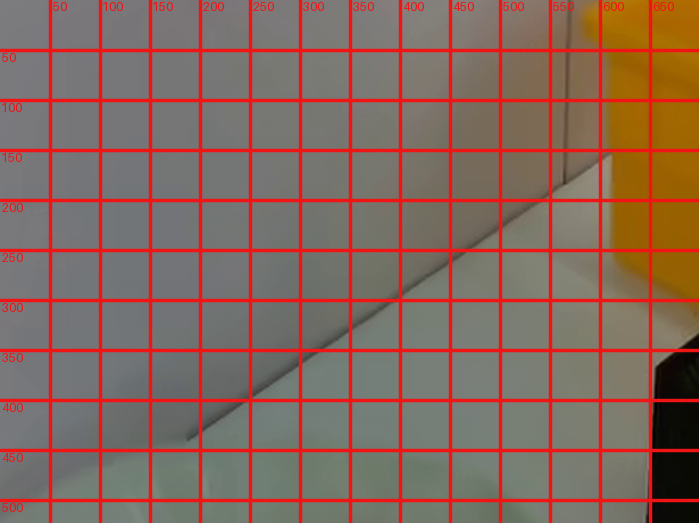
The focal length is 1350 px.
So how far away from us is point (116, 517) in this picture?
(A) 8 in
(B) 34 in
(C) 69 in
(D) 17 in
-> D
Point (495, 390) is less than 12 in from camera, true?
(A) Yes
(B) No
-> B
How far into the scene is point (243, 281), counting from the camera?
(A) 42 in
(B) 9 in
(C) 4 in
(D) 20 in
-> D
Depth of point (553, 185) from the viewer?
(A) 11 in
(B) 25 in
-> B
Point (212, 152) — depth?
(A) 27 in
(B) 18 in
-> B
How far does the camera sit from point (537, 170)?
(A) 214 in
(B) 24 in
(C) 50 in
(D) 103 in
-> B
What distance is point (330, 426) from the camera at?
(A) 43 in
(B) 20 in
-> B
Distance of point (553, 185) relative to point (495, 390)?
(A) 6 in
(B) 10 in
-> A
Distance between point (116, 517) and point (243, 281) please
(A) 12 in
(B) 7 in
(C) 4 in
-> C
